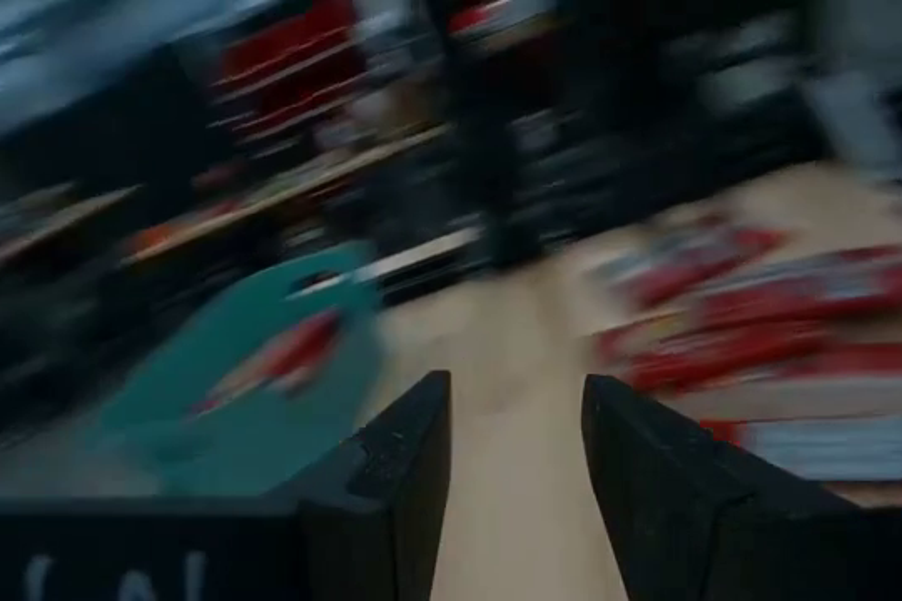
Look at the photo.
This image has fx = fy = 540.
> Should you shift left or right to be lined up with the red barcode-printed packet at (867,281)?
Right
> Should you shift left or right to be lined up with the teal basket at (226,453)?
Left
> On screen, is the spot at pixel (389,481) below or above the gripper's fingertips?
Below
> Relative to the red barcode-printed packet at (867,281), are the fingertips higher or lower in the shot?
Lower
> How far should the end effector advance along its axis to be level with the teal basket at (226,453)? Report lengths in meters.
Approximately 0.244 meters
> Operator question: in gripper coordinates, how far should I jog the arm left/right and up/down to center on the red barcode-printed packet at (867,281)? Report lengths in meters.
0.256 meters right, then 0.054 meters down
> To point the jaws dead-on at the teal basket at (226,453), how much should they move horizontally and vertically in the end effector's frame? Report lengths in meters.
0.198 meters left, then 0.187 meters down
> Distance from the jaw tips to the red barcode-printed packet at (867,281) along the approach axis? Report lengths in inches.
Approximately 10.0 inches
